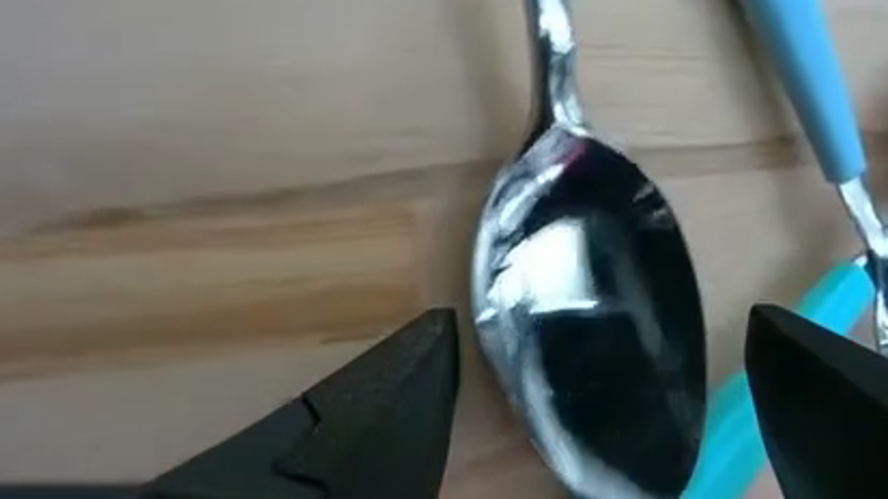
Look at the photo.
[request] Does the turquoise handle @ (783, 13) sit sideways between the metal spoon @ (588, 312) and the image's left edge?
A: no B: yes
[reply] A
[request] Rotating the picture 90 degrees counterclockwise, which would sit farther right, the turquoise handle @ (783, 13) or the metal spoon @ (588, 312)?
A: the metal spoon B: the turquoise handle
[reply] A
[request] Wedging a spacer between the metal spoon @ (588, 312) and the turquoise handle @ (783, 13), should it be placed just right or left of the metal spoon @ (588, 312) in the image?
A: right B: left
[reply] A
